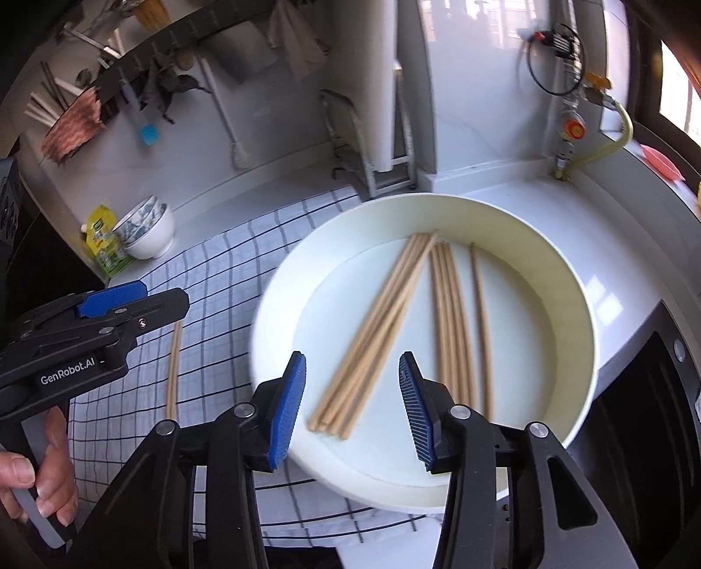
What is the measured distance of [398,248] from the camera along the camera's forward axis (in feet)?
1.005

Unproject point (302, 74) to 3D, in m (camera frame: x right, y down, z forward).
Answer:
(-0.078, -0.358, 0.314)

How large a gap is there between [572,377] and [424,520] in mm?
172

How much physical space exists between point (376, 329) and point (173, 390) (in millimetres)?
270

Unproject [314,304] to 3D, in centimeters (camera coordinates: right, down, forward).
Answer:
(-4.0, 0.6, 28.6)

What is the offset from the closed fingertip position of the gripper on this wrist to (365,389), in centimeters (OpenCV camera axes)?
(1.0, 4.1, 9.2)

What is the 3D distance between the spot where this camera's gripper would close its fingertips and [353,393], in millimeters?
101

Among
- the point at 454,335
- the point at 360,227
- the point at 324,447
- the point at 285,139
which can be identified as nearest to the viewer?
the point at 324,447

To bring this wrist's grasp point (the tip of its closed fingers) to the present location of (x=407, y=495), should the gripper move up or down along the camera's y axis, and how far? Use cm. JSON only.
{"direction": "down", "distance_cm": 9.8}

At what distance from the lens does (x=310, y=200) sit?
0.396 m

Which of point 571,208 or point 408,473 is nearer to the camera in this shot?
point 408,473

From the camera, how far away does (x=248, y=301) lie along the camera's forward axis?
341 millimetres

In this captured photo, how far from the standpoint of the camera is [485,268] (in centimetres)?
26.8

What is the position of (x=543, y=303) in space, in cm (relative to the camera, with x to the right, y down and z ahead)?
(19.8, 0.5, 22.8)

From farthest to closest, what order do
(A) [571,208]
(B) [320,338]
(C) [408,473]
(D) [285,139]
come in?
(D) [285,139], (A) [571,208], (B) [320,338], (C) [408,473]

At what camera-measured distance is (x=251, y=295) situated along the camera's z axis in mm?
346

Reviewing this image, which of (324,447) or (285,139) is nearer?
(324,447)

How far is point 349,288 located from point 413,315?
0.247 feet

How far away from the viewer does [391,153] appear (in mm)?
312

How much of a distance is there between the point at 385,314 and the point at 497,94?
36.2 centimetres

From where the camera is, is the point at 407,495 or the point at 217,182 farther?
the point at 217,182

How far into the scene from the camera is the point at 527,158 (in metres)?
0.364

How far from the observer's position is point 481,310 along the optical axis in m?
0.237

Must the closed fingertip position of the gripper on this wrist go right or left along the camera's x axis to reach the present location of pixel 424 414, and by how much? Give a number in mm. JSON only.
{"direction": "right", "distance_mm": 21}

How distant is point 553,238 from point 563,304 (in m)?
0.169

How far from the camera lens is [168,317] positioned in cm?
12.6

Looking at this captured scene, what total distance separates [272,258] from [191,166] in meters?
0.330
